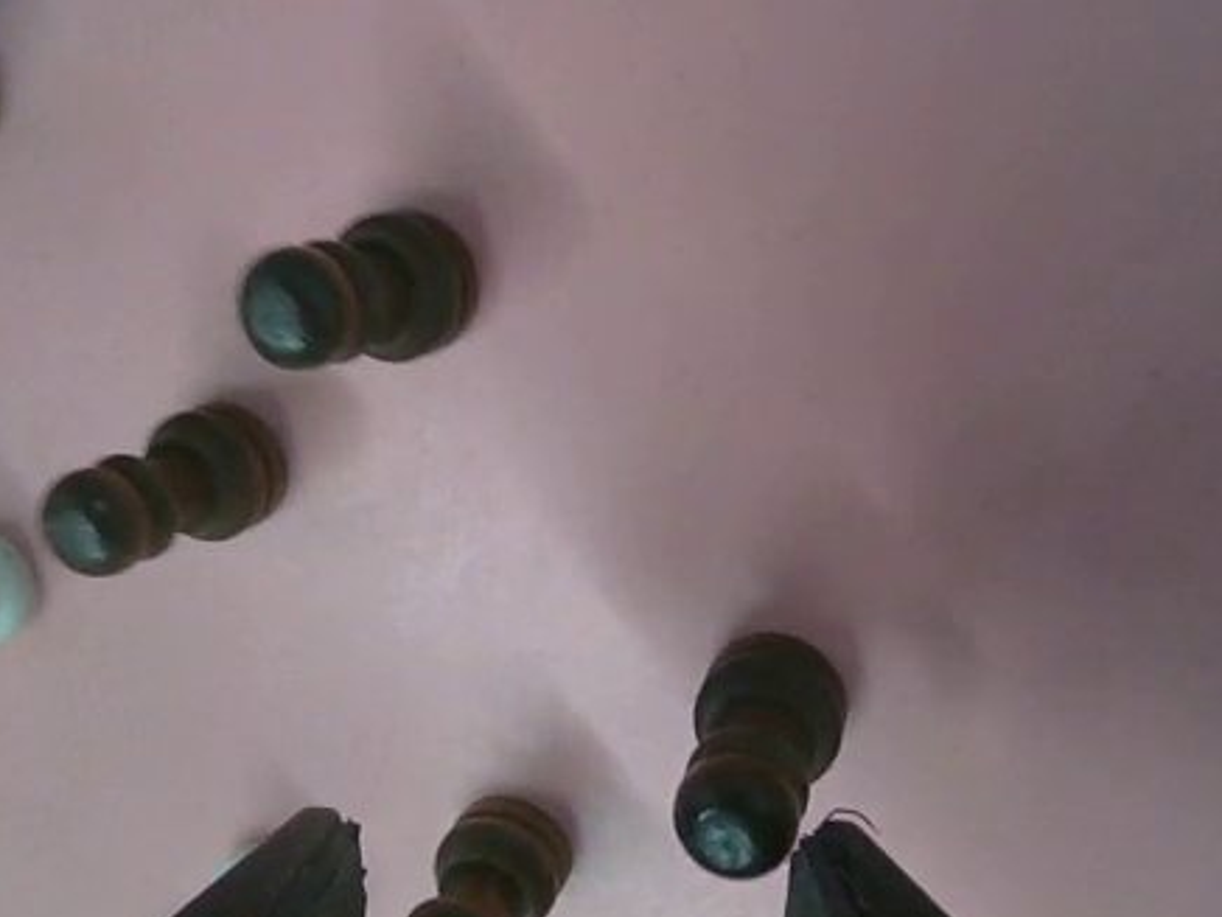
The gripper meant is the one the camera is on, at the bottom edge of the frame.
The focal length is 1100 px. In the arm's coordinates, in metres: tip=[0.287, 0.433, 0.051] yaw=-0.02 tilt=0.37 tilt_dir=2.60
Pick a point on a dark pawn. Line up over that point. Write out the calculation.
Dark pawn: at (774, 696)
Spot straight below the gripper: (675, 719)
Error right in the picture ≈ 0.013 m
Error up in the picture ≈ 0.009 m
Picture right, in the arm's axes = (cos(yaw), sin(yaw)) = (cos(-0.02), sin(-0.02)) = (1.000, -0.020)
Picture up, in the arm's axes = (-sin(yaw), cos(yaw)) = (0.020, 1.000)
Move = error right * picture right + error up * picture up = 0.013 * (1.000, -0.020) + 0.009 * (0.020, 1.000) = (0.013, 0.009) m
Goal = tip + move = (0.287, 0.433) + (0.013, 0.009) = (0.300, 0.442) m
Length of the move = sqrt(0.013^2 + 0.009^2) = 0.016 m
Lined up before the move (within 0.02 m)? 0.016 < 0.02, so yes
